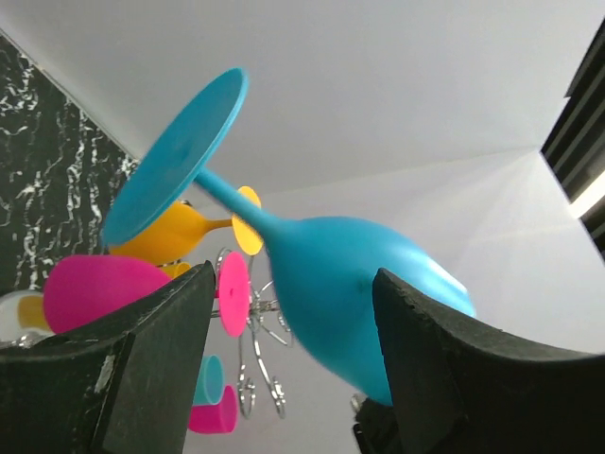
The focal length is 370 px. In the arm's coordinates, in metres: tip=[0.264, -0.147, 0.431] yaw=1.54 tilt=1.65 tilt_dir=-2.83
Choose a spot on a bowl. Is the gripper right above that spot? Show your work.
Bowl: at (359, 302)
Spot straight below the gripper: (291, 276)
Offset right in the image ≈ 0.017 m
Offset up in the image ≈ -0.002 m
Image right, in the arm's axes = (cos(yaw), sin(yaw)) = (cos(1.54), sin(1.54)) = (0.031, 1.000)
Image up, in the arm's axes = (-sin(yaw), cos(yaw)) = (-1.000, 0.031)
Move = offset right × image right + offset up × image up = 0.017 × (0.031, 1.000) + (-0.002) × (-1.000, 0.031) = (0.003, 0.017) m
Goal = tip + move = (0.264, -0.147) + (0.003, 0.017) = (0.267, -0.130) m
Distance to move = √(0.003² + 0.017²) = 0.017 m
Lined up (within 0.02 m)? 0.017 < 0.02, so yes
